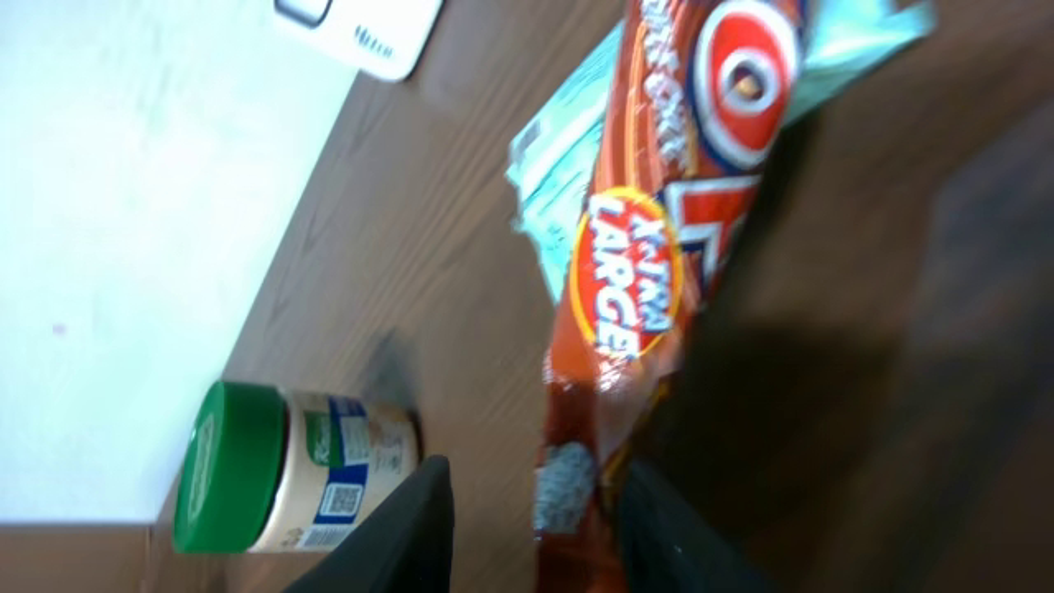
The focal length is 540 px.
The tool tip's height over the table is 6 centimetres.
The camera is 12 centimetres above the table.
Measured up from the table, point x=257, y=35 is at 8 centimetres.
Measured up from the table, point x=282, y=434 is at 6 centimetres.
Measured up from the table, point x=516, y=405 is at 0 centimetres.
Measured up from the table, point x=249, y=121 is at 6 centimetres.
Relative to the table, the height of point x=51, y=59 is 20 centimetres.
